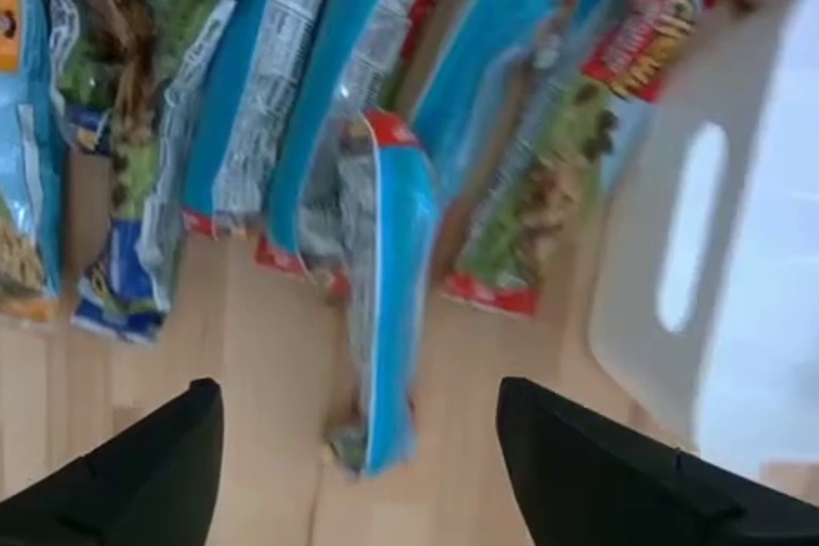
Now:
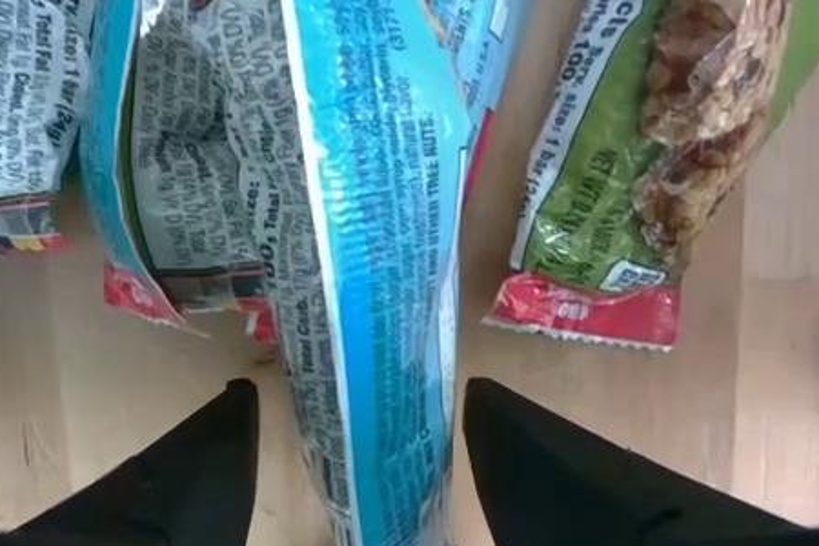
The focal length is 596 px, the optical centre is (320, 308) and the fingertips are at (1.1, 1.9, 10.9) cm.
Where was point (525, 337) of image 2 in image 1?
[461, 305]
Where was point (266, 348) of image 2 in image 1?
[337, 295]
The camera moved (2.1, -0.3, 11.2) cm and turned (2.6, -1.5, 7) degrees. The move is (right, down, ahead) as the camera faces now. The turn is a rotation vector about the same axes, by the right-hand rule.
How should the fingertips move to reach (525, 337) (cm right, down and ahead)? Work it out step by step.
Match in image 1: (461, 305)
Lens distortion: small
With the camera's turn undone = (461, 305) rotated by (-2.6, 1.5, -7) degrees = (478, 314)
Disparity in x = 478 - 525 = -47 px
Pixels from centre = 478 - 320 = 158 px
Depth = (focal length * move right - pixels from centre * move ahead) / disparity = (596 * 2.1 - 158 * 11.2) / (-47) = (1251.6 - 1769.6) / (-47) = -518 / (-47) = 11.0 cm
Right of the camera = (x - centre x) * depth / focal length = (525 - 320) * 11.0 / 596 = 3.8 cm
Down from the camera = (y - centre y) * depth / focal length = (337 - 308) * 11.0 / 596 = 0.5 cm
Offset = (right, down, depth) - fingertips = (3.8, 0.5, 11.0) - (1.1, 1.9, 10.9) = (2.7, -1.4, 0.1) cm
Between the fingers? maybe
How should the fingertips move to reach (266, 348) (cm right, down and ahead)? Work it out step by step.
Match in image 1: (337, 295)
Lens distortion: small
With the camera's turn undone = (337, 295) rotated by (-2.6, 1.5, -7) degrees = (353, 319)
Disparity in x = 353 - 266 = 87 px
Pixels from centre = 353 - 320 = 33 px
Depth = (focal length * move right - pixels from centre * move ahead) / disparity = (596 * 2.1 - 33 * 11.2) / 87 = (1251.6 - 369.6) / 87 = 882 / 87 = 10.1 cm
Right of the camera = (x - centre x) * depth / focal length = (266 - 320) * 10.1 / 596 = -0.9 cm
Down from the camera = (y - centre y) * depth / focal length = (348 - 308) * 10.1 / 596 = 0.7 cm
Offset = (right, down, depth) - fingertips = (-0.9, 0.7, 10.1) - (1.1, 1.9, 10.9) = (-2.0, -1.2, -0.8) cm
Between the fingers? maybe
